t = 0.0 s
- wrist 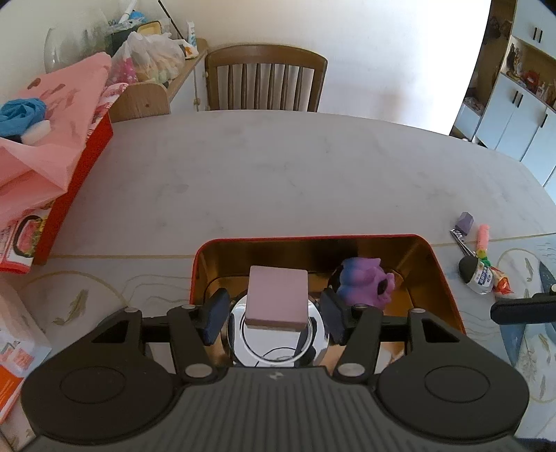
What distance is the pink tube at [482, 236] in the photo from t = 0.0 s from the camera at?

About 26.7 centimetres

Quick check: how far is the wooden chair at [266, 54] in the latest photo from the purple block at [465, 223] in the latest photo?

About 87.8 centimetres

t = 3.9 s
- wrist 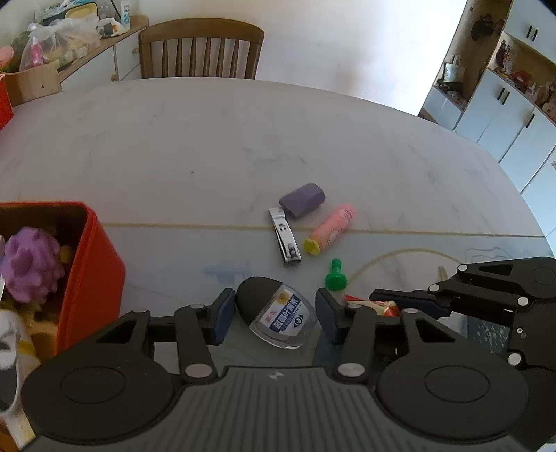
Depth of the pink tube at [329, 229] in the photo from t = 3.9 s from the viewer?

About 20.2 centimetres

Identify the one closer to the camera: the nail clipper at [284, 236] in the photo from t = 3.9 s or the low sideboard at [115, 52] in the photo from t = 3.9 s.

The nail clipper

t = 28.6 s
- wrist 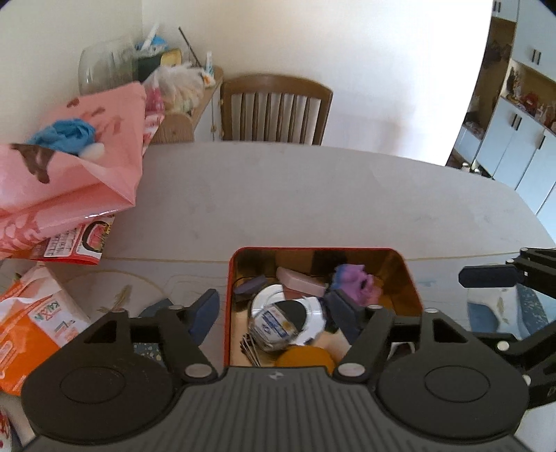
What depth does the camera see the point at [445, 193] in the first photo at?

About 33.5 centimetres

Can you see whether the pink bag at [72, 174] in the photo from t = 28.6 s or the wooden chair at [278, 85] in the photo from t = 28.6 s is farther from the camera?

The wooden chair

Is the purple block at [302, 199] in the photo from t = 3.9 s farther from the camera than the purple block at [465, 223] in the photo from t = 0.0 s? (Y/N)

N

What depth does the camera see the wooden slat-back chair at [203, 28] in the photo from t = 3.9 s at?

About 68.6 centimetres

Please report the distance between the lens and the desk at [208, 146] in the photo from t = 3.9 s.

About 26.1 centimetres

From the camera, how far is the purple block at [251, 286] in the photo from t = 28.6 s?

About 25.7 centimetres

